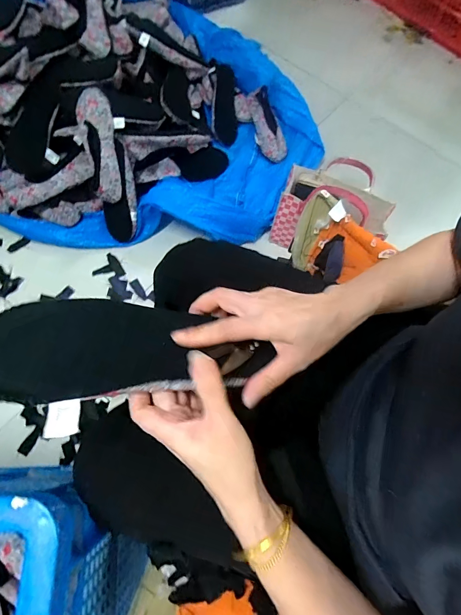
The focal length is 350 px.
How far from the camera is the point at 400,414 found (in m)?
0.309

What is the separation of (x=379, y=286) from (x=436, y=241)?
0.116m

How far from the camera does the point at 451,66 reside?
1244mm

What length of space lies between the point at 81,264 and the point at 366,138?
963mm

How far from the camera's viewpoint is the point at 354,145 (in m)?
1.109

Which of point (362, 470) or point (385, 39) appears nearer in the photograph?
point (362, 470)

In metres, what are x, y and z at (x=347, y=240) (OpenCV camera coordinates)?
(0.180, -0.104, 0.536)

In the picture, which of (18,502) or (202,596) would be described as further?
(202,596)

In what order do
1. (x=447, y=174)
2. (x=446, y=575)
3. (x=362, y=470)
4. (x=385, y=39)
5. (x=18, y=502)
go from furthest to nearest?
(x=385, y=39) → (x=447, y=174) → (x=362, y=470) → (x=18, y=502) → (x=446, y=575)

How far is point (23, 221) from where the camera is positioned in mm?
939

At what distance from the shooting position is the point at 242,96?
113.4cm

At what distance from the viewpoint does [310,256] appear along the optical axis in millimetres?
549

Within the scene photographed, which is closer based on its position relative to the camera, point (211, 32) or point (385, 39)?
point (211, 32)

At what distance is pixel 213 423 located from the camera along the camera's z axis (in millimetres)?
263

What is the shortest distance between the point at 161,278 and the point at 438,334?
290 millimetres

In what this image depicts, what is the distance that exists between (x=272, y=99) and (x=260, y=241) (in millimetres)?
506

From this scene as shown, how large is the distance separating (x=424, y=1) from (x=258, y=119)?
39.08 inches

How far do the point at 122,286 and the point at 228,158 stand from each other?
0.512 m

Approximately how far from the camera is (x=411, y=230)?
1.214 meters

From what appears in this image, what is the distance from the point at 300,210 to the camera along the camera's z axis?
0.806 m

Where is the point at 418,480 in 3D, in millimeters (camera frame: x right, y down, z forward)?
(139, 128, 257)

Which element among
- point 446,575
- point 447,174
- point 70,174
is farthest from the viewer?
point 447,174

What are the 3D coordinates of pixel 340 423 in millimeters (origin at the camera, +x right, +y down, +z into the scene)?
(128, 135, 403)
